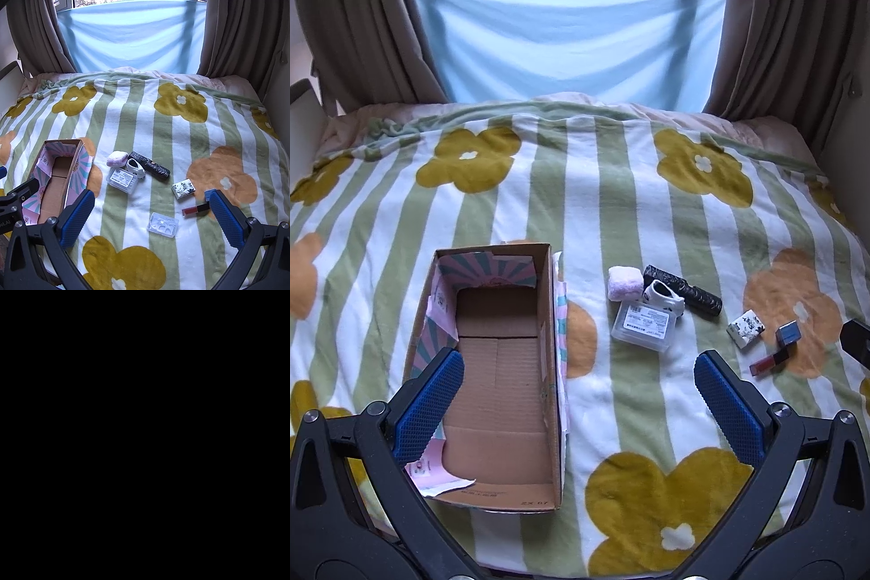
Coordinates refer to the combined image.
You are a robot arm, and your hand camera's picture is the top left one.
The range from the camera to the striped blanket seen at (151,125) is 0.514 meters.
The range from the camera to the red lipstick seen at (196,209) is 0.344 meters.
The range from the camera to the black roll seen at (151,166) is 0.428 meters.
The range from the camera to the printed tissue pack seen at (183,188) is 0.380 meters.
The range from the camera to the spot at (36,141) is 0.496 meters.
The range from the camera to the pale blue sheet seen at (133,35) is 0.761 meters.
